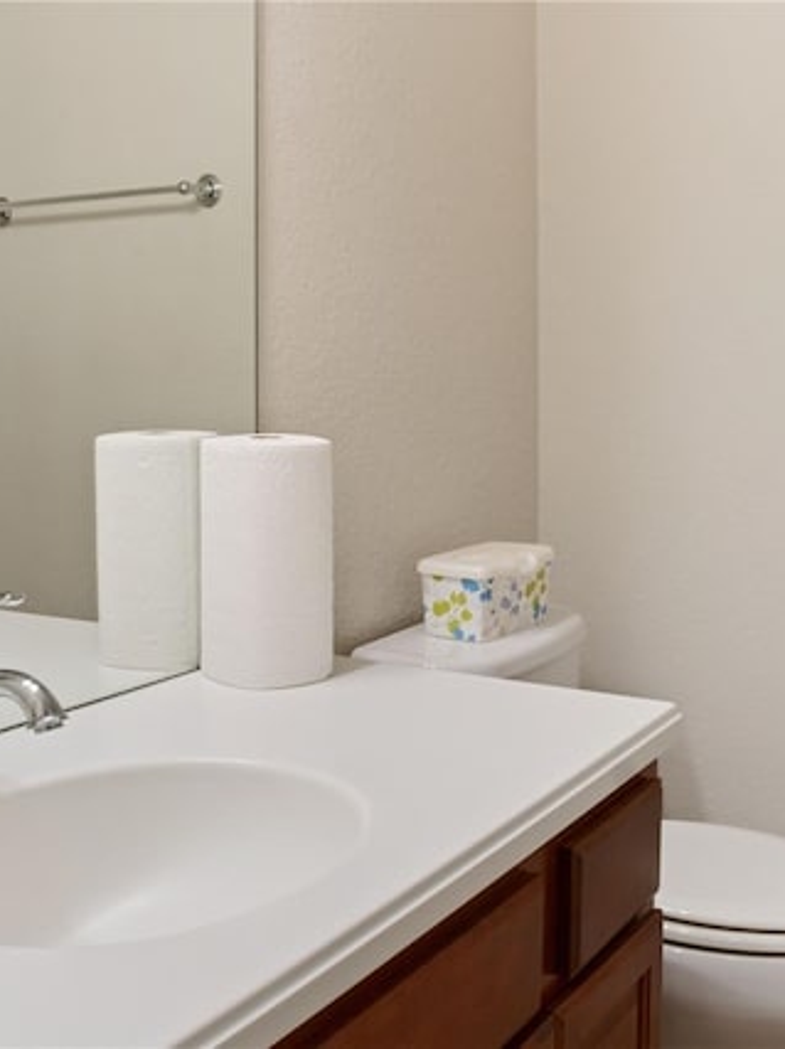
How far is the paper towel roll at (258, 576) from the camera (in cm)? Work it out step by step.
Edges: (266, 433), (266, 689)
Physical size ≈ 27.9 cm
Size in pixels = 689 - 433 = 256 px
Focal length ≈ 1290 px
Depth = focal length × physical size / size in pixels = 1290 × 27.9 / 256 = 140.6 cm
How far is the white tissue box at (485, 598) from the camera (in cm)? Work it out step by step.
Edges: (420, 591), (550, 591)
Physical size ≈ 17.8 cm
Size in pixels = 550 - 420 = 130 px
Depth = focal length × physical size / size in pixels = 1290 × 17.8 / 130 = 176.6 cm
